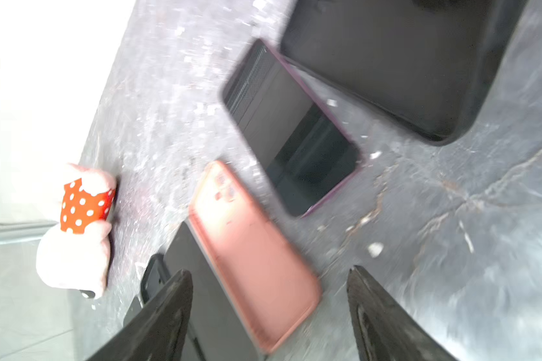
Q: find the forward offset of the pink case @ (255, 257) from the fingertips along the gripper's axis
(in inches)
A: 2.8 inches from the fingertips.
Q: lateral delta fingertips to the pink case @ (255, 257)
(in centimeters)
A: 1.2 centimeters to the left, roughly.
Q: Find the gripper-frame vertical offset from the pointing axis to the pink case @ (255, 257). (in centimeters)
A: It's 6.8 centimeters down in the gripper's frame.
